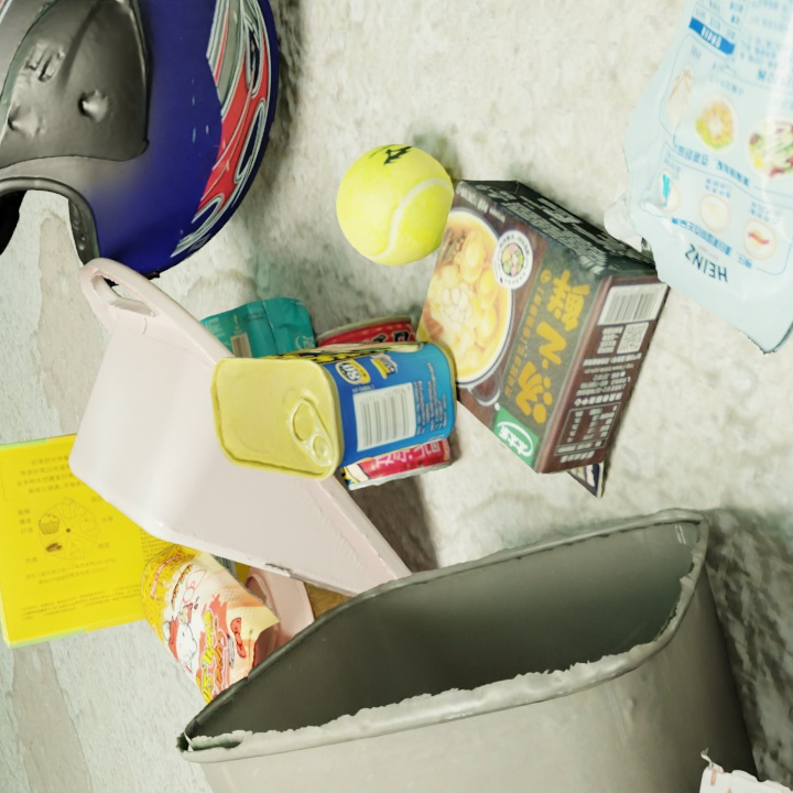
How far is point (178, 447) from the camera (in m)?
0.59
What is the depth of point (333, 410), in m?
0.48
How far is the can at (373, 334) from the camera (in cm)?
60.2
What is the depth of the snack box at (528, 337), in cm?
49.5
